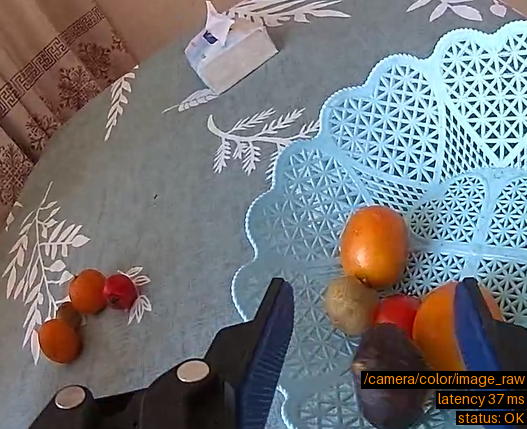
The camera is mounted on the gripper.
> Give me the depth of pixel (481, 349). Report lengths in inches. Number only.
3.3
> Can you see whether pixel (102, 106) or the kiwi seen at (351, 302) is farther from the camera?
pixel (102, 106)
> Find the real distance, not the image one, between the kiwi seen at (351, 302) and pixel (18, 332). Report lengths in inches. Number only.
16.6
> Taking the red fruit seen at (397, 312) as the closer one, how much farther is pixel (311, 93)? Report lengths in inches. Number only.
8.4
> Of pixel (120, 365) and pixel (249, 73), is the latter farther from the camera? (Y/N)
Y
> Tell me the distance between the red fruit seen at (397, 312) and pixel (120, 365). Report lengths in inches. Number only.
8.6
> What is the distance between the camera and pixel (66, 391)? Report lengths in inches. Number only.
3.1
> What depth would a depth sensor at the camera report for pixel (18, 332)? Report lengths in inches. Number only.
17.0
